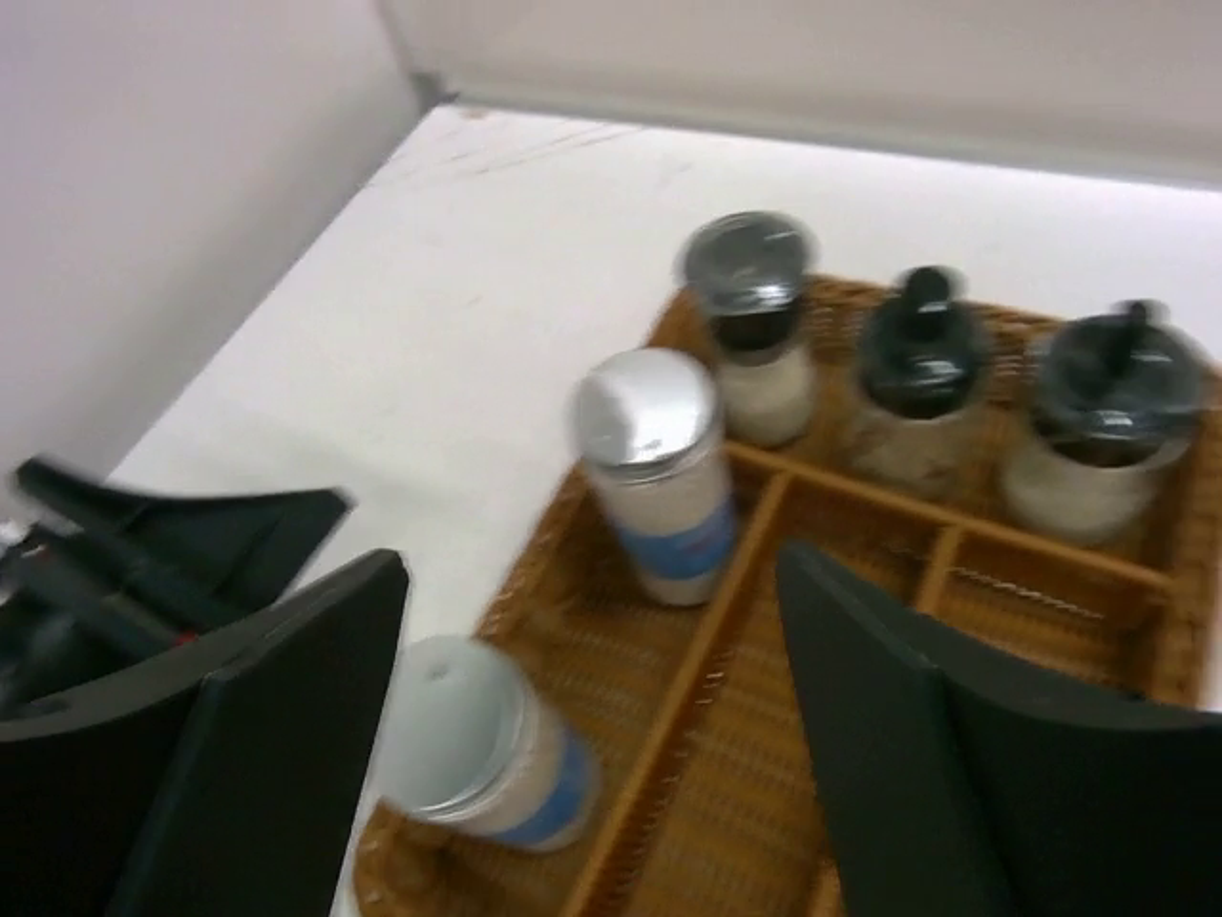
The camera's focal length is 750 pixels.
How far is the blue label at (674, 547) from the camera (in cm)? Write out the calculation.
Real size ≈ 5.1 cm
Opposite edges: (635, 557), (735, 533)
Size in the image = sqrt((735 - 635)^2 + (557 - 533)^2) = 103 px
Distance from the camera = focal length * real size / size in the image = 750 * 5.1 / 103 = 37.1 cm
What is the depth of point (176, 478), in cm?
56.3
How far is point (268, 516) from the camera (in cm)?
31.5
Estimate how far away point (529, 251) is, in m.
0.606
